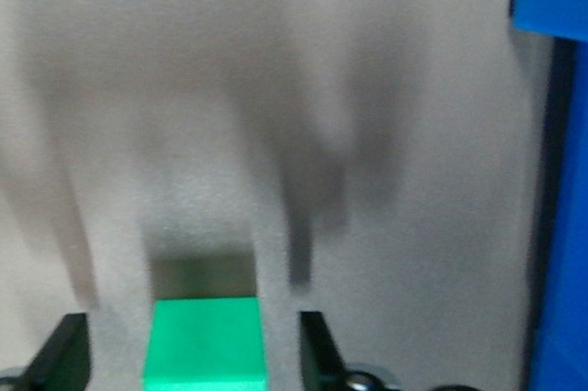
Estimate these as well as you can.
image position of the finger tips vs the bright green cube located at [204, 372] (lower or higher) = Higher.
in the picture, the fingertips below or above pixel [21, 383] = Above.
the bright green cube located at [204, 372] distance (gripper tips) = 3.2 centimetres.
